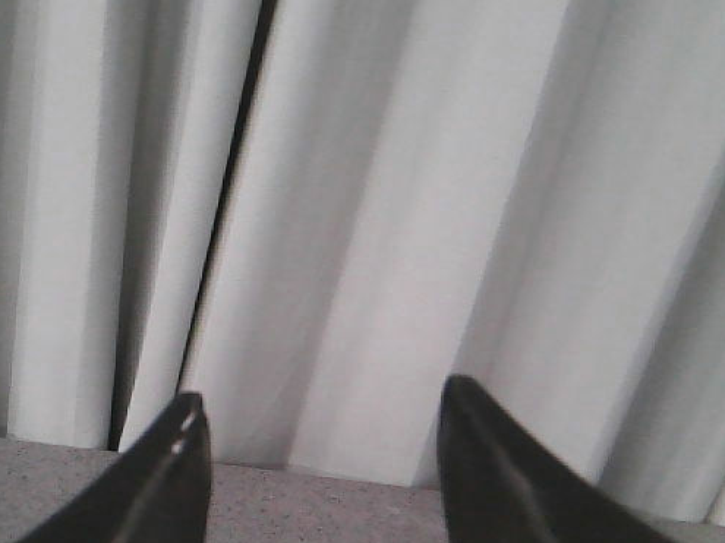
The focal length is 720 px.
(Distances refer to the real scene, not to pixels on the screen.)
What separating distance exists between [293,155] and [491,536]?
0.489m

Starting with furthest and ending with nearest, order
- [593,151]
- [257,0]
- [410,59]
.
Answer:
1. [593,151]
2. [410,59]
3. [257,0]

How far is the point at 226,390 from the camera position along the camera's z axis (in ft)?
2.098

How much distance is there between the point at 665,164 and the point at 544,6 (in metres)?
0.172

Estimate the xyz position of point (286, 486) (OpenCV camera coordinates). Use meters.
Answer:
(-0.069, 0.195, 0.662)

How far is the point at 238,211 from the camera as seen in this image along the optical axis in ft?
1.852

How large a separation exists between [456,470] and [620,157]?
56.1cm

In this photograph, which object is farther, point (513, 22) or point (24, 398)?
point (24, 398)

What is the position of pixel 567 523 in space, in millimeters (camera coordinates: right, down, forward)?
(20, 25, 75)

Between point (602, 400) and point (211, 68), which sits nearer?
point (211, 68)

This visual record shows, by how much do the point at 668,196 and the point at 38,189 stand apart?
506 mm

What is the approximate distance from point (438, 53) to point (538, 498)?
0.525 metres

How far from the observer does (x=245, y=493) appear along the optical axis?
642 mm

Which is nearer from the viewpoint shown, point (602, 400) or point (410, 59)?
point (410, 59)

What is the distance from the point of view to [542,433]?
0.714 metres

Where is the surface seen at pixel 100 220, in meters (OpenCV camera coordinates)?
(-0.204, -0.040, 0.549)

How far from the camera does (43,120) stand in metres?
0.529

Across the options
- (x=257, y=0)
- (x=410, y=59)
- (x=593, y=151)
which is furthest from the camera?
(x=593, y=151)

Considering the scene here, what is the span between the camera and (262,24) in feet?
1.730

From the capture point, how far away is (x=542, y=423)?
71.1cm

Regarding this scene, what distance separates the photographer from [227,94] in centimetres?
52.5

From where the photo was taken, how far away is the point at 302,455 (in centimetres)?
73.4

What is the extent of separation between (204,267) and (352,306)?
0.144 m
